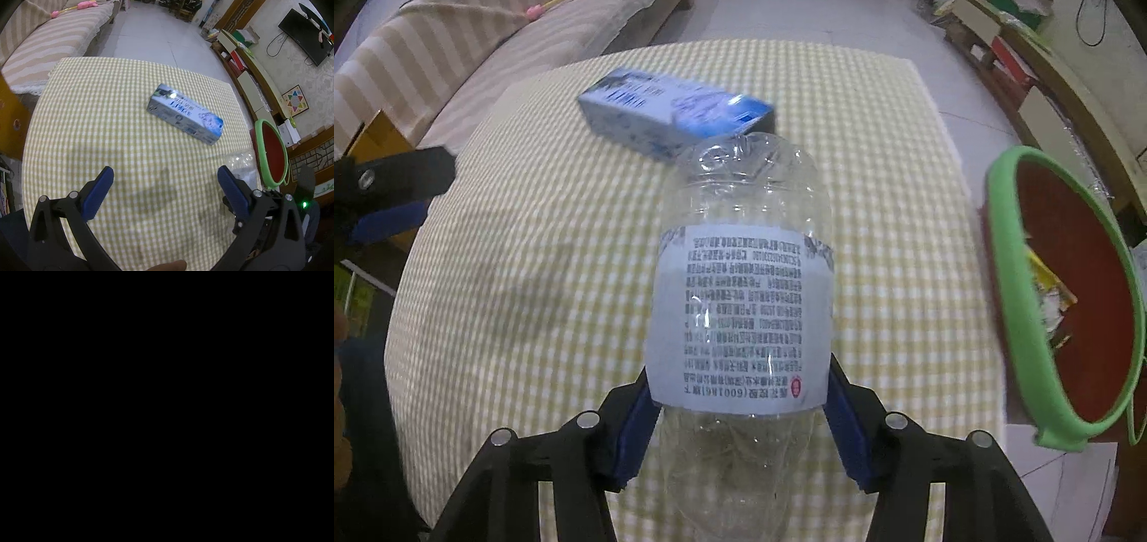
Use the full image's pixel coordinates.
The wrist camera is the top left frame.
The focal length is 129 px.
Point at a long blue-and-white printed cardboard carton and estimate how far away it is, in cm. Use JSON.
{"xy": [184, 114], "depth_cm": 20.9}
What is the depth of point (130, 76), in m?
0.252
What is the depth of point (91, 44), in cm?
47.5
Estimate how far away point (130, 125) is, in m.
0.208
